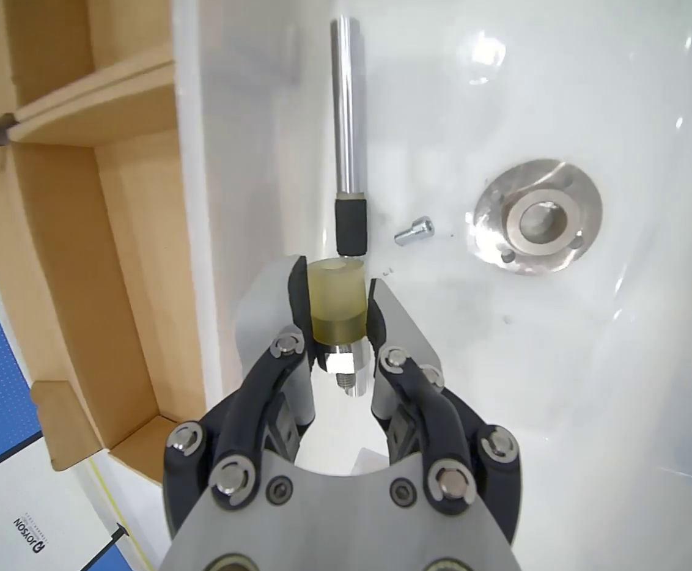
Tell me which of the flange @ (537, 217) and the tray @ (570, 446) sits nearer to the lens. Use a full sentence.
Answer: Between the flange @ (537, 217) and the tray @ (570, 446), the one closer to the camera is the flange.
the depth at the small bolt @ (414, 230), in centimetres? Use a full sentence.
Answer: The distance between the lens and the small bolt @ (414, 230) is 17.3 cm.
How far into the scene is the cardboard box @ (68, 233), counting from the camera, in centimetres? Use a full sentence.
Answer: The camera sees the cardboard box @ (68, 233) at a depth of 25.0 cm.
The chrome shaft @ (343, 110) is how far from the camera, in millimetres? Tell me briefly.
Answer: The chrome shaft @ (343, 110) sits 158 mm from the camera.
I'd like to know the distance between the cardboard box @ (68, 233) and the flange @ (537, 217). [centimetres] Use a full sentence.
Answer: The segment joining the cardboard box @ (68, 233) and the flange @ (537, 217) has a length of 36.7 cm.
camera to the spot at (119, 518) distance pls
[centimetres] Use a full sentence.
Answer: Looking through the camera, the spot at (119, 518) is about 241.6 cm away.
